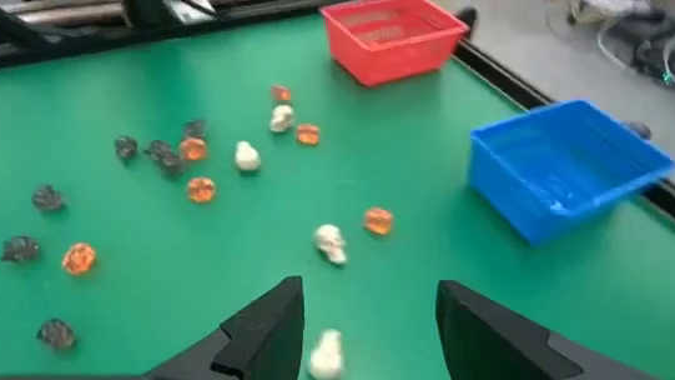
### Before grasping the cream-white trinket at (327, 356), what lateral and vertical alignment move is needed?
Left: 16 millimetres, down: 111 millimetres

### Need depth of the cream-white trinket at (327, 356) from the camera.
Approx. 255 millimetres

